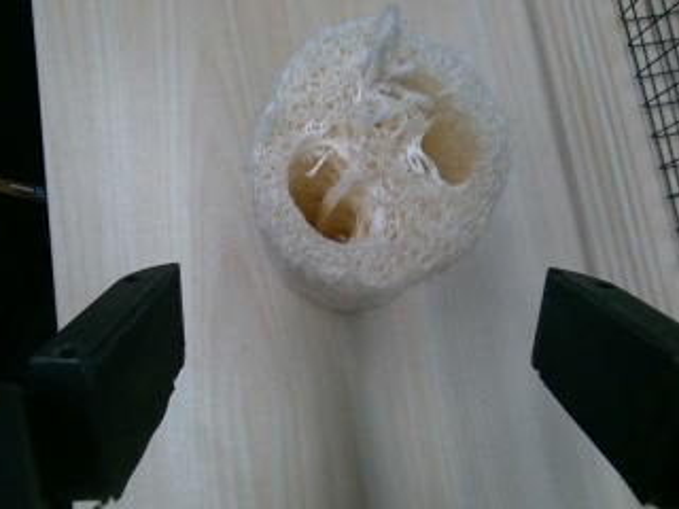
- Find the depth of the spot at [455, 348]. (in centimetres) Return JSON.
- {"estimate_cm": 17.9}
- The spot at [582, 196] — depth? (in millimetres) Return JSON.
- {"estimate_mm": 190}
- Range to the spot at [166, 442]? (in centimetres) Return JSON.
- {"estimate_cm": 16.7}
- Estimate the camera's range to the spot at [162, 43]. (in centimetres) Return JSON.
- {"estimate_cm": 18.8}
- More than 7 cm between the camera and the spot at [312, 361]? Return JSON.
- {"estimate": true}
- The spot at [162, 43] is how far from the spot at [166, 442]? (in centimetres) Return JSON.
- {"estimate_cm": 16.0}
